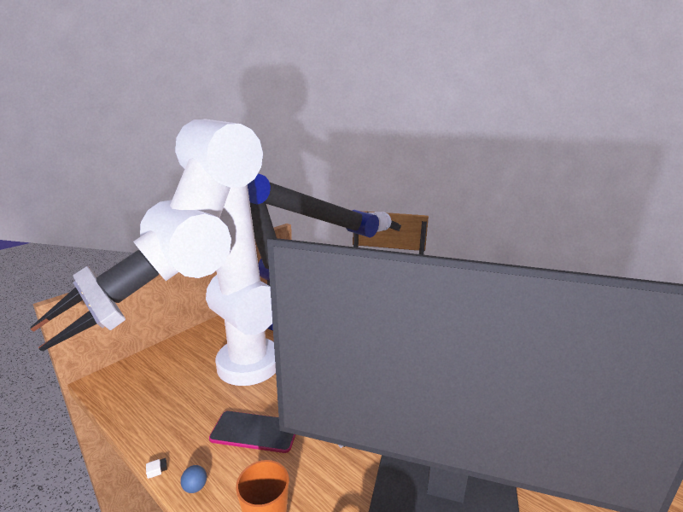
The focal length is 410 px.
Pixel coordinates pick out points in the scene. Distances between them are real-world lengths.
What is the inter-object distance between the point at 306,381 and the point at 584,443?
1.234 ft

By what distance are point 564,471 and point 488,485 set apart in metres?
0.152

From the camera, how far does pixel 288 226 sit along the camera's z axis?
4.168 feet

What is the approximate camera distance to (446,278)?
48.8cm

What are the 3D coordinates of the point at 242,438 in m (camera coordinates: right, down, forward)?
(-0.179, 0.332, 0.743)

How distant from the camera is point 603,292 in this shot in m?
0.444

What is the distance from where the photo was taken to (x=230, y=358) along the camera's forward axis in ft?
2.990

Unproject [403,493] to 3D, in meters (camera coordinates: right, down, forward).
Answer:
(0.097, 0.375, 0.643)

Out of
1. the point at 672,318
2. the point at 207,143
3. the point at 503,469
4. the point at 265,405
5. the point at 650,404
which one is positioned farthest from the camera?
the point at 265,405

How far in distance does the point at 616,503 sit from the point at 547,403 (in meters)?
0.179

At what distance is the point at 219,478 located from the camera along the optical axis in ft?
2.219

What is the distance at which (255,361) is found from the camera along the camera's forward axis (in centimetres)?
89.9

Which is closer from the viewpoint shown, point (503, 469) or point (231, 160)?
point (503, 469)

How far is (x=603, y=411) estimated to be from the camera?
0.497 m

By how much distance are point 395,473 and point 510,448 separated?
0.688ft

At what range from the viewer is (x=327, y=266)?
20.75 inches

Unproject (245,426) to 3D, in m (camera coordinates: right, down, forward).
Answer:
(-0.181, 0.321, 0.768)

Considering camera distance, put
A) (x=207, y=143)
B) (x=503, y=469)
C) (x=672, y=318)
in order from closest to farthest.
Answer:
(x=672, y=318) → (x=503, y=469) → (x=207, y=143)

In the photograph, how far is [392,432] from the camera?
23.70 inches

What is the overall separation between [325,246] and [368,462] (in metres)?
0.421

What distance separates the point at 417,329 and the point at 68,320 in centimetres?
74.1

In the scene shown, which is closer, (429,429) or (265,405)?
(429,429)

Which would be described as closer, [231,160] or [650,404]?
[650,404]
